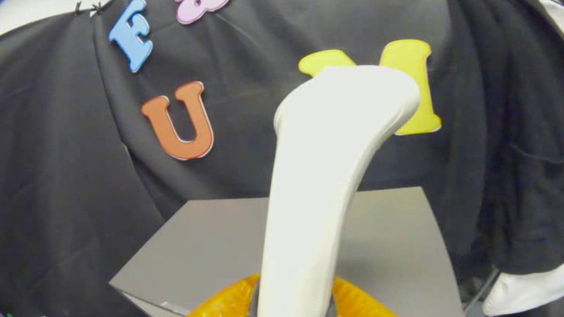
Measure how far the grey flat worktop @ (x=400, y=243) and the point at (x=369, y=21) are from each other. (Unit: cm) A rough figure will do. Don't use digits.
sixty-two centimetres
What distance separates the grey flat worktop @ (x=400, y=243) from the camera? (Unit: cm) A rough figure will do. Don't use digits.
twenty-seven centimetres
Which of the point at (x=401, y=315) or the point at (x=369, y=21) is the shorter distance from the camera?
the point at (x=401, y=315)
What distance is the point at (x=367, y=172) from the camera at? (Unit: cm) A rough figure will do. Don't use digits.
seventy-two centimetres
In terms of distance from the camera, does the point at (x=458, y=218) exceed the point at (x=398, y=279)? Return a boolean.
true
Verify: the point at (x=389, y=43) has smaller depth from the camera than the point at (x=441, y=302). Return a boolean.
false
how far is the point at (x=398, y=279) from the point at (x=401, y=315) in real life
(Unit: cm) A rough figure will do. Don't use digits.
six centimetres
